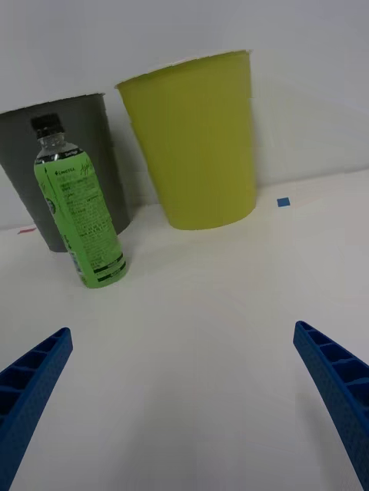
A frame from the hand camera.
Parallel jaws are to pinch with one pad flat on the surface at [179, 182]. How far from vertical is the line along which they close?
about 85°
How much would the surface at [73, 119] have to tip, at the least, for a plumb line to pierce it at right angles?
about 81°
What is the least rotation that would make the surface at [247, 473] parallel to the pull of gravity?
about 90°
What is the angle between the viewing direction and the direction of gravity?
about 65°
